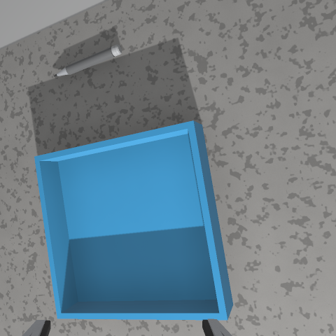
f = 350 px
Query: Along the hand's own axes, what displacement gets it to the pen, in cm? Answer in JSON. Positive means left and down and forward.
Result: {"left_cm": 3.7, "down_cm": -15.5, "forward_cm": 24.6}
